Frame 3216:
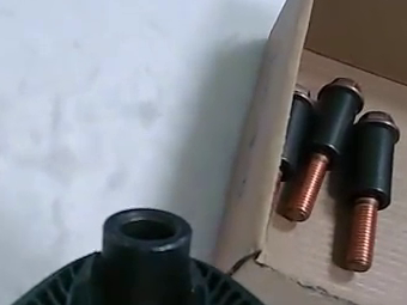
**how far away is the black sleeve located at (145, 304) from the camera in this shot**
118 mm

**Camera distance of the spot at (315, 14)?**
258 mm

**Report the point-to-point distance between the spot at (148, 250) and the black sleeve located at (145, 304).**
14 mm

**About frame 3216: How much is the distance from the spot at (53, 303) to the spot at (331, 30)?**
200 mm

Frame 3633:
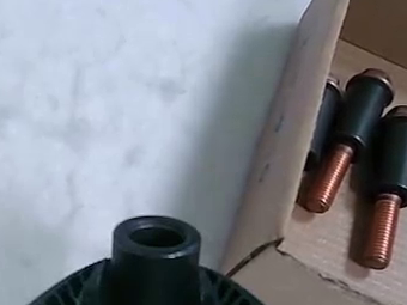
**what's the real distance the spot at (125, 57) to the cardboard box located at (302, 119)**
89 mm

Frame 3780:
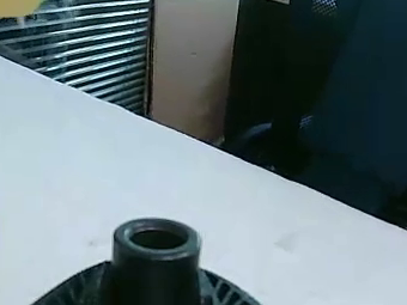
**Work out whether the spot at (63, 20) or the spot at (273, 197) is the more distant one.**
the spot at (63, 20)

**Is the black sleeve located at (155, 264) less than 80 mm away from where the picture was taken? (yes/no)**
no

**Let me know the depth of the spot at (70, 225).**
363 mm

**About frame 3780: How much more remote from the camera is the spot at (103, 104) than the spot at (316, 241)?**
157 mm

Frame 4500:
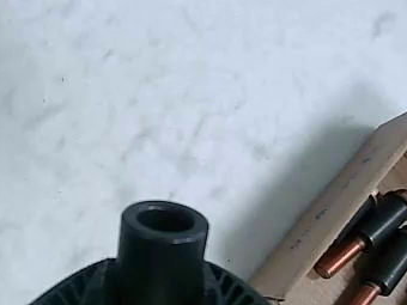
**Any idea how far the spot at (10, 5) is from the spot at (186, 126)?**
115 mm

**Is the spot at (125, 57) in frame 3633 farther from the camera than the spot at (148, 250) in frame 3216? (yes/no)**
yes

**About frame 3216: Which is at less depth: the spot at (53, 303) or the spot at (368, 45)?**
the spot at (53, 303)

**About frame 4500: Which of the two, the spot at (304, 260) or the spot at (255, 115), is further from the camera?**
the spot at (255, 115)

